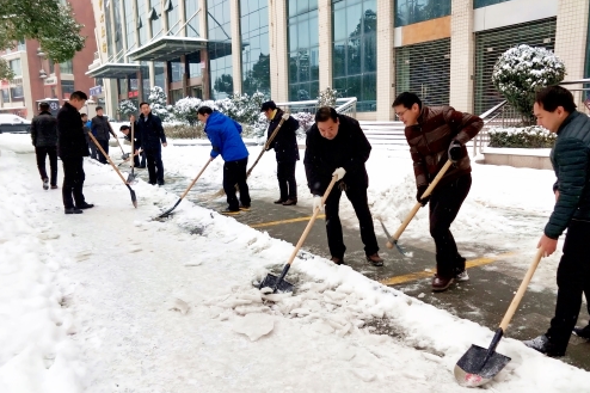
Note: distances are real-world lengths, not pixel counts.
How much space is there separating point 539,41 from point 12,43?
64.3 ft

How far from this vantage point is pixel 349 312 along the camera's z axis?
11.8ft

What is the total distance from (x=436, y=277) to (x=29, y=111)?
8178 cm

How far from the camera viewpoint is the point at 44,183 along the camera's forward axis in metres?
10.2

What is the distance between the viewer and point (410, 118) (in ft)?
12.7

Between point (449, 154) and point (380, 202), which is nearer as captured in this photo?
point (449, 154)

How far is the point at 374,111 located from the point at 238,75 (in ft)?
42.1

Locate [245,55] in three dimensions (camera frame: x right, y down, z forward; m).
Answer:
(-3.04, -8.68, 29.27)

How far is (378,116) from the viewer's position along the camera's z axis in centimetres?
1928

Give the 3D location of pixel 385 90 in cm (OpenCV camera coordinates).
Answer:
(360, -424, 1882)

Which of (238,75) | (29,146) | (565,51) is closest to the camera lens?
(565,51)

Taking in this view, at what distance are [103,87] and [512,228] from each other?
2527 inches

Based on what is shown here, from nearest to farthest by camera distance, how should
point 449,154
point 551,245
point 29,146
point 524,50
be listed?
point 551,245, point 449,154, point 524,50, point 29,146

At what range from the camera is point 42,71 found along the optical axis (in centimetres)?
7243

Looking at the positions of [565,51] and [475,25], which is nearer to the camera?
[565,51]

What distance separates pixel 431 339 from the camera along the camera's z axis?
10.3 ft

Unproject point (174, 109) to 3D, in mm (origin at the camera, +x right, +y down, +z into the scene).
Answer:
(-6132, -4465, 24445)

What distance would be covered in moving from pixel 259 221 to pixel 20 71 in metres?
79.8

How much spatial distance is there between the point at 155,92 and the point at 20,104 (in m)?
58.4

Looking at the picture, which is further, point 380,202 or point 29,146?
point 29,146

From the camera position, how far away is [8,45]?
62.6 ft

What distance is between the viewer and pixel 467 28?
15448 millimetres

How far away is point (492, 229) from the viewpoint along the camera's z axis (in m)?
5.80
